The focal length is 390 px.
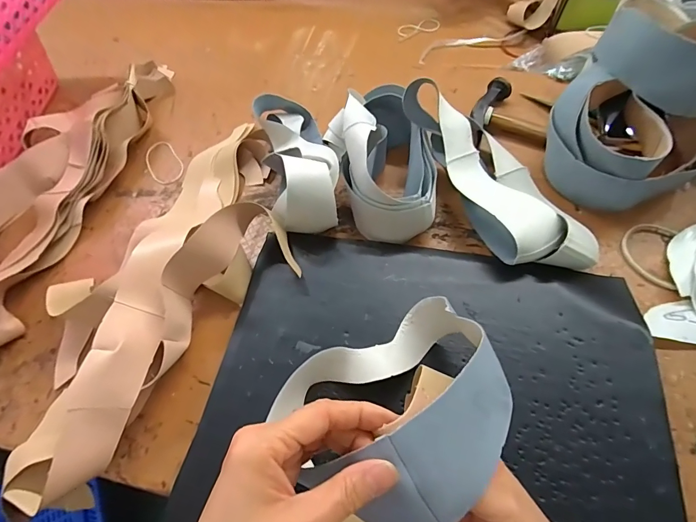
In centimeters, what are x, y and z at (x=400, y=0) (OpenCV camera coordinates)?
(10.6, -52.1, 77.7)

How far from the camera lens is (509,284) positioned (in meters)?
0.42

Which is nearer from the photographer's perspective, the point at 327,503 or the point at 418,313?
the point at 327,503

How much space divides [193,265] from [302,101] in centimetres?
34.4

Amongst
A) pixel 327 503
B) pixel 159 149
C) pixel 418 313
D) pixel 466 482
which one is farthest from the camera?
pixel 159 149

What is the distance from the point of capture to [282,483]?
0.20 meters

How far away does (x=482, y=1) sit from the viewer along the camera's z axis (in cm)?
74.1

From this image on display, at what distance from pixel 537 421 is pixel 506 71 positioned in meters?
0.56

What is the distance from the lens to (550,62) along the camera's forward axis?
2.125ft

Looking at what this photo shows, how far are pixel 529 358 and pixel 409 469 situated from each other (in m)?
0.22

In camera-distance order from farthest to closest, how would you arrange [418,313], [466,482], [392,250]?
[392,250] > [418,313] > [466,482]

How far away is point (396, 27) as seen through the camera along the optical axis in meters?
0.77

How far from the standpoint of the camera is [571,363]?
1.224 ft

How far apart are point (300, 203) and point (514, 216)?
0.765 ft

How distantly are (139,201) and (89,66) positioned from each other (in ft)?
1.42

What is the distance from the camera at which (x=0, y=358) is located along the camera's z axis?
0.43 meters

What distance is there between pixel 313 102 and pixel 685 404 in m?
0.60

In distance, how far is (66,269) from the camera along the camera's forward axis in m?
0.50

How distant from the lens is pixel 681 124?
498mm

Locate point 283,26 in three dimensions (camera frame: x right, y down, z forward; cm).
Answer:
(-12.9, -47.1, 78.3)

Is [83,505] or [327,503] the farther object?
[83,505]

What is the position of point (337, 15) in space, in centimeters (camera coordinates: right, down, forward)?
(-2.1, -50.2, 79.6)

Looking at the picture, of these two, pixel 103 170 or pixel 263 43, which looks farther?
pixel 263 43
